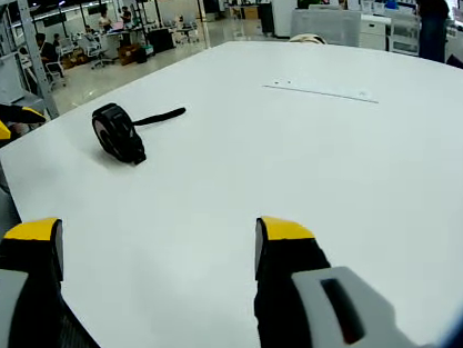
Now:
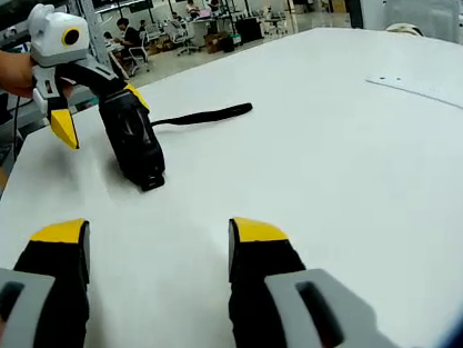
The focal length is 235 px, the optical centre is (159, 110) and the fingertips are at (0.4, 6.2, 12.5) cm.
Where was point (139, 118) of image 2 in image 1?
[128, 120]
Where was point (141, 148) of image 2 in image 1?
[131, 141]
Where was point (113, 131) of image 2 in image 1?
[113, 133]
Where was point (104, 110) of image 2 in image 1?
[102, 117]
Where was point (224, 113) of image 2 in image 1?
[169, 116]
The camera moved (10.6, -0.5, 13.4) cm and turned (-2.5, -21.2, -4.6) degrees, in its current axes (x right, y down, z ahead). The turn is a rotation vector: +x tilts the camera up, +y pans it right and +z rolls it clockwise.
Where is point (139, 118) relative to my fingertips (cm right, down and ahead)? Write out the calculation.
In image 1: (128, 120)
Lens distortion: small
Corrected for the turn = (128, 120) rotated by (2.5, 21.2, 4.6) degrees = (216, 111)
Parallax in x = 216 - 139 = 77 px
Pixels from centre = 216 - 159 = 57 px
Depth = (focal length × move right - pixels from centre × move ahead) / parallax = (235 × 10.6 - 57 × 13.4) / 77 = (2491 - 763.8) / 77 = 1727.2 / 77 = 22.4 cm
Right of the camera = (x - centre x) × depth / focal length = (139 - 159) × 22.4 / 235 = -1.9 cm
Down from the camera = (y - centre y) × depth / focal length = (118 - 110) × 22.4 / 235 = 0.8 cm
From the fingertips = (right, down, depth) - fingertips = (-1.9, 0.8, 22.4) - (0.4, 6.2, 12.5) = (-2.3, -5.4, 9.9) cm
Between the fingers? no
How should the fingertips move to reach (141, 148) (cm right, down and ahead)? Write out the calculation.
In image 1: (131, 141)
Lens distortion: small
Corrected for the turn = (131, 141) rotated by (2.5, 21.2, 4.6) degrees = (217, 132)
Parallax in x = 217 - 141 = 76 px
Pixels from centre = 217 - 159 = 58 px
Depth = (focal length × move right - pixels from centre × move ahead) / parallax = (235 × 10.6 - 58 × 13.4) / 76 = (2491 - 777.2) / 76 = 1713.8 / 76 = 22.6 cm
Right of the camera = (x - centre x) × depth / focal length = (141 - 159) × 22.6 / 235 = -1.7 cm
Down from the camera = (y - centre y) × depth / focal length = (148 - 110) × 22.6 / 235 = 3.7 cm
From the fingertips = (right, down, depth) - fingertips = (-1.7, 3.7, 22.6) - (0.4, 6.2, 12.5) = (-2.1, -2.5, 10.1) cm
Between the fingers? no
